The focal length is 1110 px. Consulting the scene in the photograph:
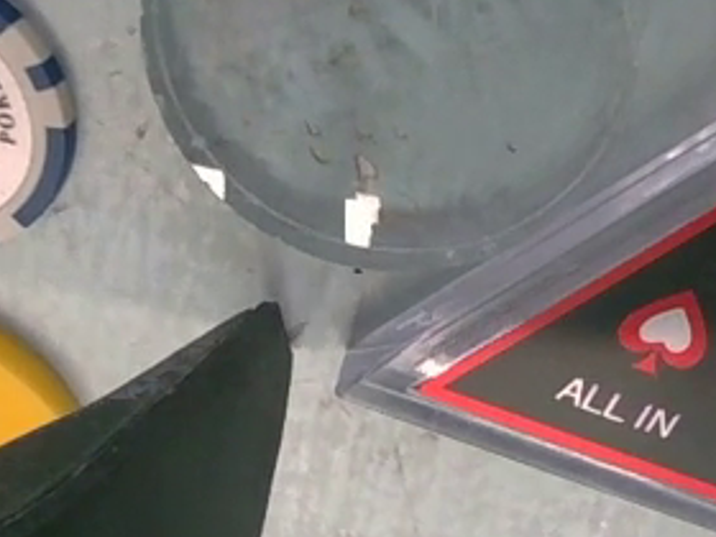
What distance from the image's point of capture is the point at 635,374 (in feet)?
0.473

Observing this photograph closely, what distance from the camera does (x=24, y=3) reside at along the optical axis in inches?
5.53

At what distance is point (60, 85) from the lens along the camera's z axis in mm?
144

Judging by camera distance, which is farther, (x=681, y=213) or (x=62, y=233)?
(x=62, y=233)

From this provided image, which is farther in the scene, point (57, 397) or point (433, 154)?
point (57, 397)

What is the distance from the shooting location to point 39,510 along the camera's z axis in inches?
3.54

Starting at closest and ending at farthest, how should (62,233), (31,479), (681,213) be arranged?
(31,479)
(681,213)
(62,233)

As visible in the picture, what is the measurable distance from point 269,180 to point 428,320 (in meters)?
0.029

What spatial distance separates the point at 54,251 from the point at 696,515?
0.317 ft

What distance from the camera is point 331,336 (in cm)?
15.9

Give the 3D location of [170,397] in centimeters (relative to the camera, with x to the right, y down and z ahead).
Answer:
(-1.8, 1.3, 11.4)

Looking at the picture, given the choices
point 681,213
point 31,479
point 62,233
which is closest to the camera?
point 31,479

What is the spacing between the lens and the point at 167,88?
0.143m

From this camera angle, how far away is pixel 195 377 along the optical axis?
0.121 meters

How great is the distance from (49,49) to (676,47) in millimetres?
77

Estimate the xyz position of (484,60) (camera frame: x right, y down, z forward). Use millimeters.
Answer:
(16, -26, 134)

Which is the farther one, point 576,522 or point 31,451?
point 576,522

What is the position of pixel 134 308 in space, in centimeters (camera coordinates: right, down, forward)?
(-3.0, 0.5, 16.1)

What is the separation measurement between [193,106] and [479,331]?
0.047 m

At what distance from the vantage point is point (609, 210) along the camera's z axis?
0.467 ft

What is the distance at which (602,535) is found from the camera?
171 mm

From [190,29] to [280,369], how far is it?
0.046m

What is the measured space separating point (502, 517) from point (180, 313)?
0.190 feet
